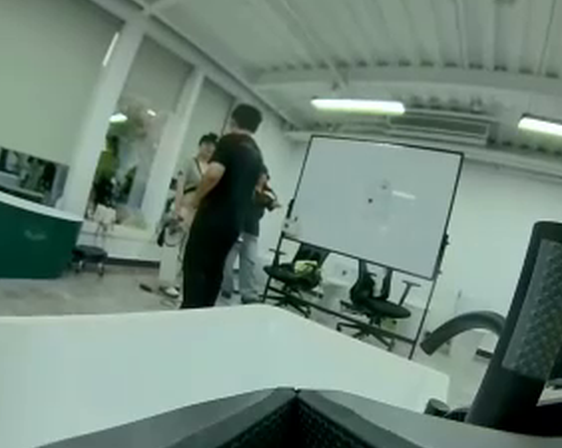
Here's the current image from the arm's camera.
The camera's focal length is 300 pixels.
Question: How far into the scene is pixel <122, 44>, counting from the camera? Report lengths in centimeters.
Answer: about 261 centimeters

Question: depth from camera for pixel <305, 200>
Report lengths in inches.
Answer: about 92 inches

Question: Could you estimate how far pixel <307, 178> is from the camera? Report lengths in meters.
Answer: about 2.35 meters

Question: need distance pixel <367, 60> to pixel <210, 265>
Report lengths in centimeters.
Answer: about 263 centimeters

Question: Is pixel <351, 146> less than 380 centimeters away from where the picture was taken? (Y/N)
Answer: Y

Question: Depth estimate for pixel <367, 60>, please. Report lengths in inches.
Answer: about 115 inches

